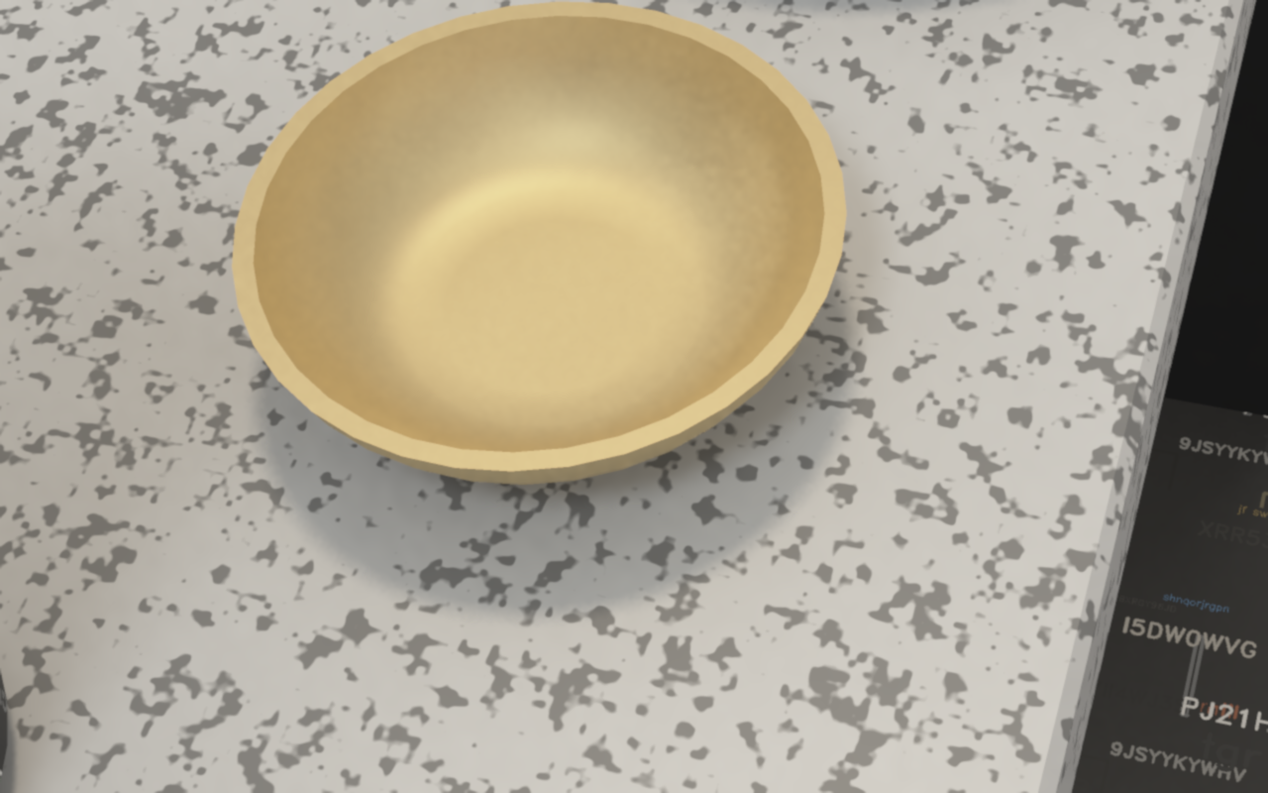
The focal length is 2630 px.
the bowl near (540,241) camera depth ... 39 cm.
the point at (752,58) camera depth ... 38 cm.
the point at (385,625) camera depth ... 35 cm.
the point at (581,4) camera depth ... 39 cm.
